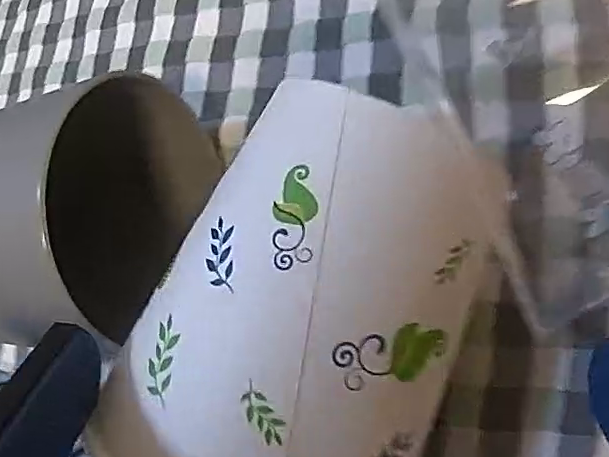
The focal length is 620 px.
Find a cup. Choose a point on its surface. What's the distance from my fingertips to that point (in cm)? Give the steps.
Where the fingertips would meet: at (353, 328), depth ≈ 12.9 cm
Cup: at (266, 413), depth ≈ 9.0 cm
Forward = object depth − fingertip depth = 9.0 − 12.9 = -3.9 cm
Right of the fingertips ≈ -1.4 cm
Down from the fingertips ≈ 0.3 cm
Total distance = √(forward² + right² + down²) = √((-3.9)² + (-1.4)² + 0.3²) = 4.2 cm
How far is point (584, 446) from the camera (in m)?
0.123
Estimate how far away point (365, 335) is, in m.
0.097
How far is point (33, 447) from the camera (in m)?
0.077
